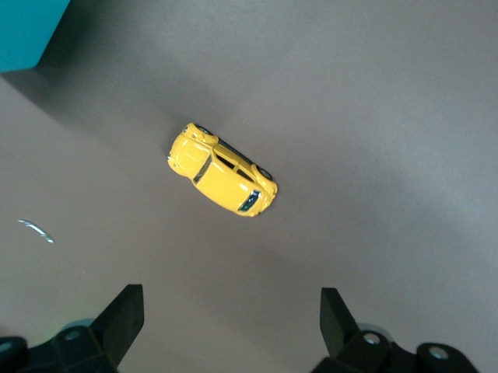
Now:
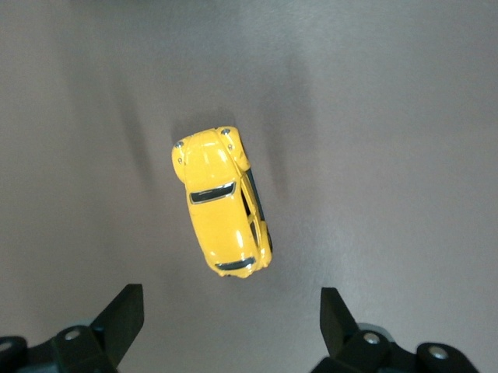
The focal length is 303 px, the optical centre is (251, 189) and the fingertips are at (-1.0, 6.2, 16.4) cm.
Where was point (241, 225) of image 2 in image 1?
[231, 177]
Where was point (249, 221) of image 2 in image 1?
[235, 170]
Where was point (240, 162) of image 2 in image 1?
[207, 140]
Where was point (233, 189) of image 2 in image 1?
[212, 158]
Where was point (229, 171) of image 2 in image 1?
[203, 150]
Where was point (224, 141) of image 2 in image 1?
[189, 135]
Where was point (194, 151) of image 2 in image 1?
[179, 154]
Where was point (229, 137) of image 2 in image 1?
[189, 131]
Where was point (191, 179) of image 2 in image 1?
[187, 170]
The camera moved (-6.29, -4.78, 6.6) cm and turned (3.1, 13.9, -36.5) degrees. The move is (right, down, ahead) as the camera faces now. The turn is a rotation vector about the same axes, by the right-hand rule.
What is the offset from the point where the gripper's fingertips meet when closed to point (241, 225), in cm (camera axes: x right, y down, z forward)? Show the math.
Match in image 1: (231, 177)
Lens distortion: small
Without the rotation = (231, 177) rotated by (-3.1, -13.9, 36.5) degrees = (166, 159)
Parallax in x = 166 - 241 = -75 px
Pixels from centre = 166 - 251 = -85 px
Depth = (focal length · move right - pixels from centre · move ahead) / parallax = (303 · (-6.29) - (-85) · 6.6) / (-75) = (-1905.87 - (-561)) / (-75) = -1344.87 / (-75) = 17.9 cm
Right of the camera = (x - centre x) · depth / focal length = (241 - 251) · 17.9 / 303 = -0.6 cm
Down from the camera = (y - centre y) · depth / focal length = (225 - 189) · 17.9 / 303 = 2.1 cm
From the fingertips = (right, down, depth) - fingertips = (-0.6, 2.1, 17.9) - (-1.0, 6.2, 16.4) = (0.4, -4.1, 1.5) cm
Is that point where the fingertips would close? no
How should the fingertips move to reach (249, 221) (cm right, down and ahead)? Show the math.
Match in image 1: (235, 170)
Lens distortion: small
Without the rotation = (235, 170) rotated by (-3.1, -13.9, 36.5) degrees = (174, 156)
Parallax in x = 174 - 249 = -75 px
Pixels from centre = 174 - 251 = -77 px
Depth = (focal length · move right - pixels from centre · move ahead) / parallax = (303 · (-6.29) - (-77) · 6.6) / (-75) = (-1905.87 - (-508.2)) / (-75) = -1397.67 / (-75) = 18.6 cm
Right of the camera = (x - centre x) · depth / focal length = (249 - 251) · 18.6 / 303 = -0.1 cm
Down from the camera = (y - centre y) · depth / focal length = (221 - 189) · 18.6 / 303 = 2.0 cm
From the fingertips = (right, down, depth) - fingertips = (-0.1, 2.0, 18.6) - (-1.0, 6.2, 16.4) = (0.9, -4.2, 2.2) cm
Is that point where the fingertips would close? no
